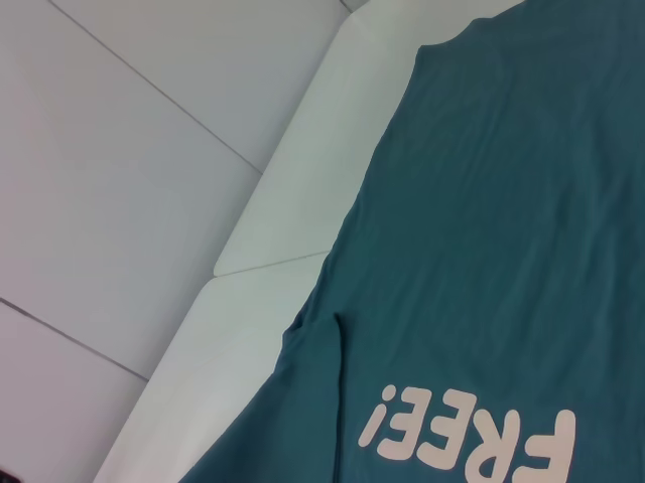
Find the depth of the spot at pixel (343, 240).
65.5 centimeters
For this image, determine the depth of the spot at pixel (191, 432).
67.9 centimeters
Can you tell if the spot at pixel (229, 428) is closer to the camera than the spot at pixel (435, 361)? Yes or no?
No
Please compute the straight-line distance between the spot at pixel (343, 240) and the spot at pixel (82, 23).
54.6 centimeters
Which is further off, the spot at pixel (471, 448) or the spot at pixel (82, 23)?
The spot at pixel (82, 23)
